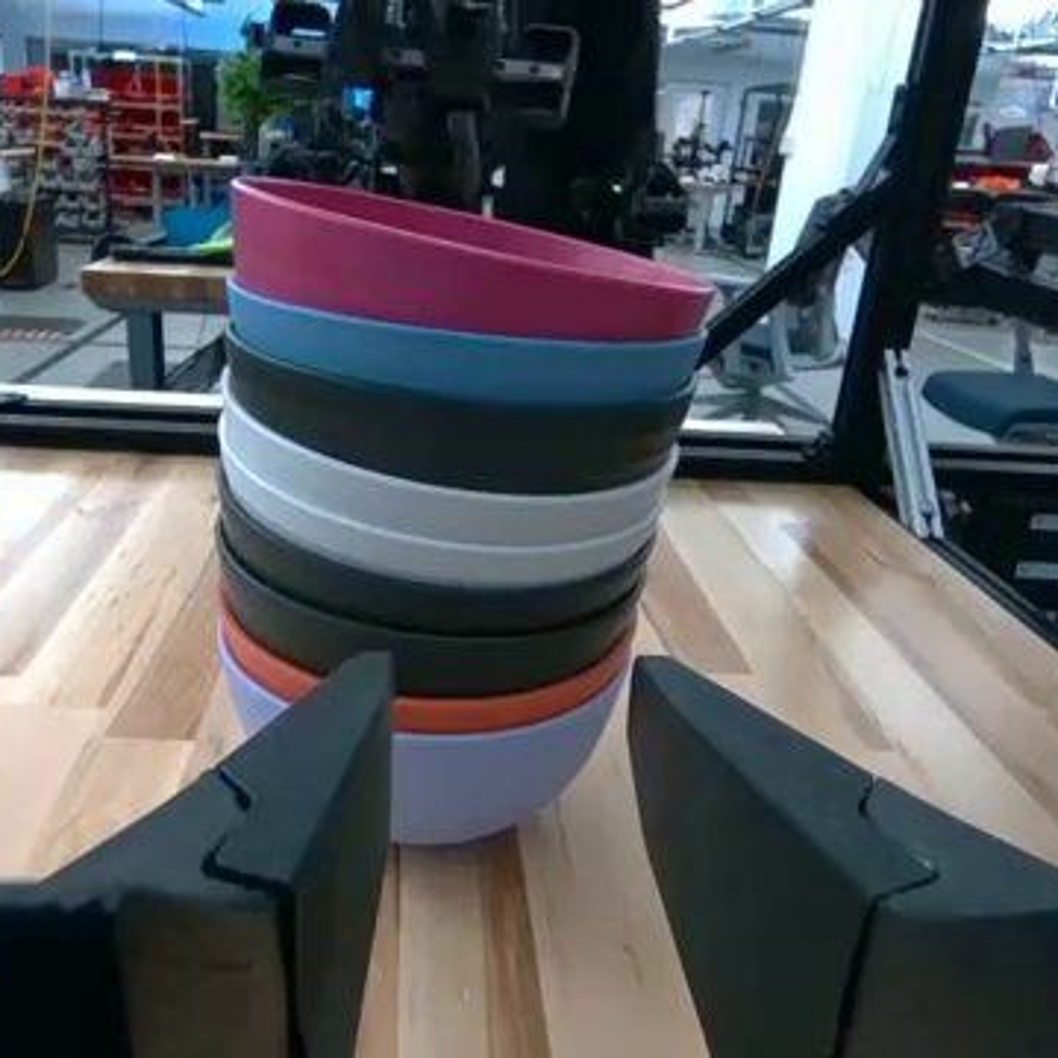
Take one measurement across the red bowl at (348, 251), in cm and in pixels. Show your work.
Actual size ≈ 12.0 cm
Opposite edges: (234, 229), (700, 322)
Size in pixels = √((700 − 234)² + (322 − 229)²) = 475 px
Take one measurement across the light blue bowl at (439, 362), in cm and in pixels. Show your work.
Actual size ≈ 11.7 cm
Opposite edges: (237, 328), (687, 376)
Size in pixels = √((687 − 237)² + (376 − 328)²) = 453 px
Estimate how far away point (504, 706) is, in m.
0.270
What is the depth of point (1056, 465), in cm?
80.2
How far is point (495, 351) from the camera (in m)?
0.221
